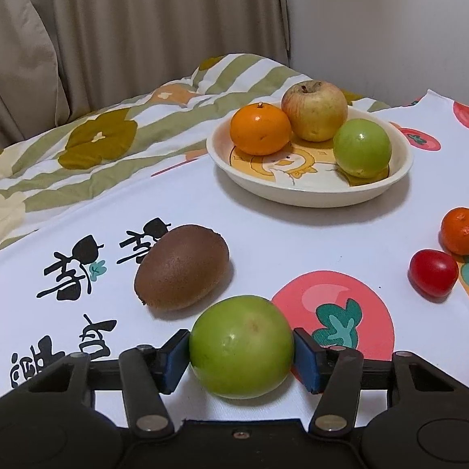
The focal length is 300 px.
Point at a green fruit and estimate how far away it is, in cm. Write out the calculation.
Pixel: (242, 340)
Opposite edges: (189, 353), (293, 341)
Size in pixels = √((293 − 189)² + (353 − 341)²) = 105 px
True size ≈ 4.7 cm
Distance = focal length × true size ÷ size in pixels = 300 × 4.7 ÷ 105 = 13.4 cm
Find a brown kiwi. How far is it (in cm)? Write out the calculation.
Pixel: (183, 266)
Opposite edges: (144, 303), (218, 234)
Size in pixels = √((218 − 144)² + (303 − 234)²) = 101 px
True size ≈ 6.4 cm
Distance = focal length × true size ÷ size in pixels = 300 × 6.4 ÷ 101 = 19.0 cm
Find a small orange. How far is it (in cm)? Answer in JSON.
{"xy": [463, 226], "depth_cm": 18.1}
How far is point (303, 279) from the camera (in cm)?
19.9
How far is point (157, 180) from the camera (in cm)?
29.8
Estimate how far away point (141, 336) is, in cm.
18.2
